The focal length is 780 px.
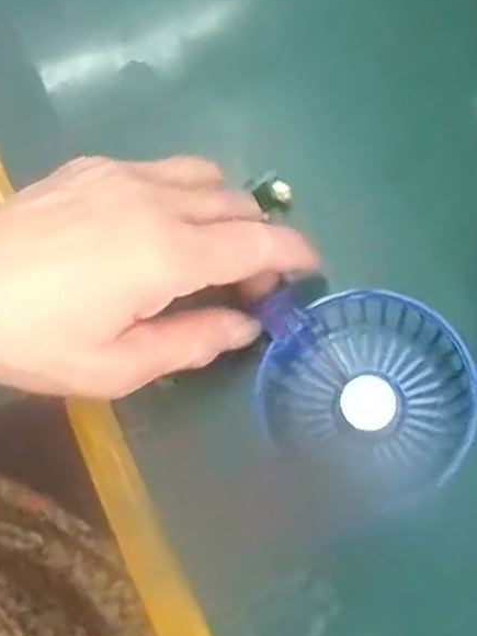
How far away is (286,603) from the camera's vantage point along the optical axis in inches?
13.11

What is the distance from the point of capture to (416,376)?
0.341 meters

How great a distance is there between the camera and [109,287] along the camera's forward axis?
0.277 metres

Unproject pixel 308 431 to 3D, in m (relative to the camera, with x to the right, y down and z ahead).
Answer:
(0.032, 0.051, 0.351)

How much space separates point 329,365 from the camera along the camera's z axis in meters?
0.351

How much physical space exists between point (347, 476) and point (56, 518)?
0.190 m

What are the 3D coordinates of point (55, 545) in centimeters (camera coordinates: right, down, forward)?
(-9.7, 12.4, 44.3)

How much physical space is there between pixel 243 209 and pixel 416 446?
0.127 m

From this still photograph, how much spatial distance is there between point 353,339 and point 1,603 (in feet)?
0.701

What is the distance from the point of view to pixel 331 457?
34.6 cm

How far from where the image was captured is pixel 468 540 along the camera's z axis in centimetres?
40.1

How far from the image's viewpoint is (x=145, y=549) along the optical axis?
1.140 ft

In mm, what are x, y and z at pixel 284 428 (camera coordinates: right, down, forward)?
(22, 50, 353)

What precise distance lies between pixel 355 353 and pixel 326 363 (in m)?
0.014

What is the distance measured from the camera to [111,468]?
0.356m

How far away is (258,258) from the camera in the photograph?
0.997 feet
